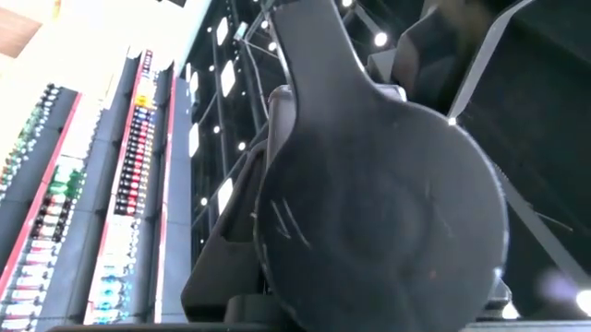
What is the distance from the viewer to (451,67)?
0.17 metres

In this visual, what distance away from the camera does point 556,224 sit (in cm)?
194.0
